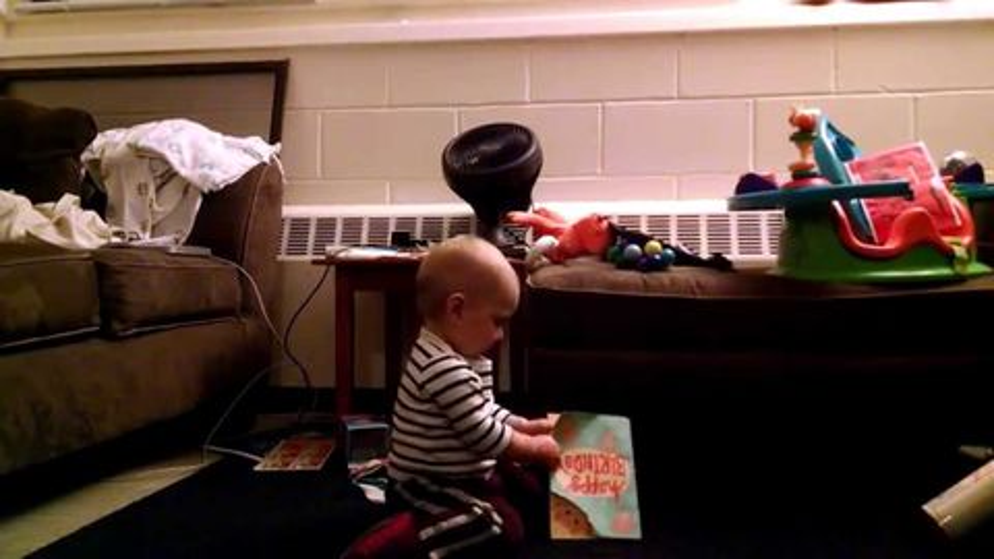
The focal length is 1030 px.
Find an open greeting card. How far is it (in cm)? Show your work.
Pixel: (595, 479)
Edges: (593, 415), (597, 537)
Span in the image = sqrt((597 - 593)**2 + (537 - 415)**2) = 122 px
Real span ~ 20.2 cm
Depth = focal length * real span / span in the image = 1030 * 20.2 / 122 = 170.5 cm
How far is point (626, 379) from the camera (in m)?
1.784
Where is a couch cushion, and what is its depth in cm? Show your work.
Pixel: (162, 288)
Edges: (100, 288), (241, 290)
Span in the image = sqrt((241 - 100)**2 + (290 - 288)**2) = 141 px
Real span ~ 28.5 cm
Depth = focal length * real span / span in the image = 1030 * 28.5 / 141 = 208.2 cm
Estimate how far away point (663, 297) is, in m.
1.797
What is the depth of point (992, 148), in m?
2.574
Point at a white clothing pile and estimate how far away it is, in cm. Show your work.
Pixel: (166, 172)
Edges: (104, 189), (278, 145)
Span in the image = sqrt((278 - 104)**2 + (189 - 145)**2) = 179 px
Real span ~ 42.5 cm
Depth = focal length * real span / span in the image = 1030 * 42.5 / 179 = 244.6 cm
